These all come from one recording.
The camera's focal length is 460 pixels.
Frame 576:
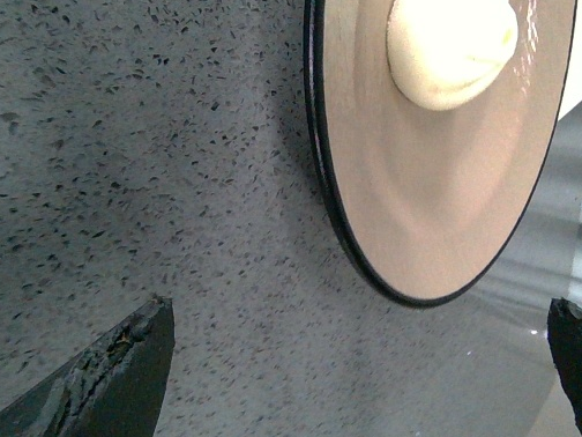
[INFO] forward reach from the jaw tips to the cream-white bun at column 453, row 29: 9.5 cm.
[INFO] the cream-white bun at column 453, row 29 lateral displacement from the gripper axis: 4.0 cm right.
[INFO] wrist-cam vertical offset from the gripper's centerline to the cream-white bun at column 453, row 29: 4.4 cm up.
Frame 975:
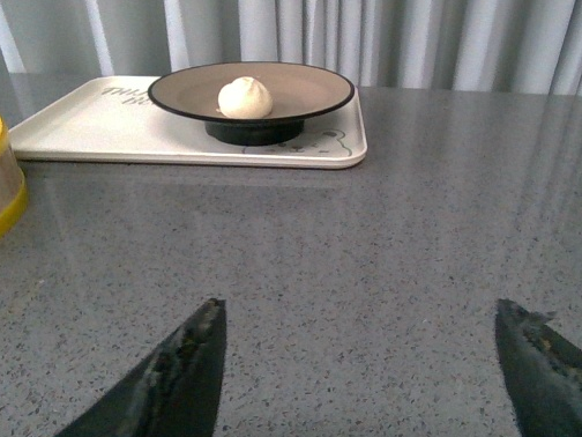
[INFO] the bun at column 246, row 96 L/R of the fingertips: Left.
